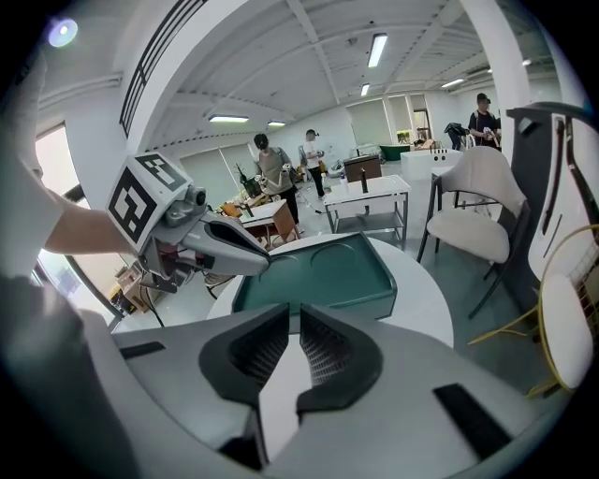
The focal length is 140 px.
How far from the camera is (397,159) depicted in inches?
168.05

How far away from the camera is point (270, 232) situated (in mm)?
1804

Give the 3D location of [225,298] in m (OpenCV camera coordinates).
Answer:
(-0.195, 0.169, 0.336)

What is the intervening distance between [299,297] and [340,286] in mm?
60

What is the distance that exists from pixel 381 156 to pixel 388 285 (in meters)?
6.18

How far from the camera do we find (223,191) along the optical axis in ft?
14.09

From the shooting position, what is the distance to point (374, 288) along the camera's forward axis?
0.16m

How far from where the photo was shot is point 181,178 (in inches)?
5.09

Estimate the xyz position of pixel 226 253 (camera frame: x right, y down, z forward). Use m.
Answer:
(-0.075, 0.018, 0.138)

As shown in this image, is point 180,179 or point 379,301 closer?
point 180,179

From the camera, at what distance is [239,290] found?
0.23 meters

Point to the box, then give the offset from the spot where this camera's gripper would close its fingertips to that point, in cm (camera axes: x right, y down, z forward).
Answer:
(314, 276), offset (3.3, 1.1, 11.3)

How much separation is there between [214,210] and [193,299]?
3.25 meters

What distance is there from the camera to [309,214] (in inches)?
115.77

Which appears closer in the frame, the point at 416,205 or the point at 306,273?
the point at 306,273

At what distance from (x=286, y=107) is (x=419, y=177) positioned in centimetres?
425.6

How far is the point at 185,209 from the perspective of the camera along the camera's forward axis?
0.13 m

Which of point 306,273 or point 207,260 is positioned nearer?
point 207,260
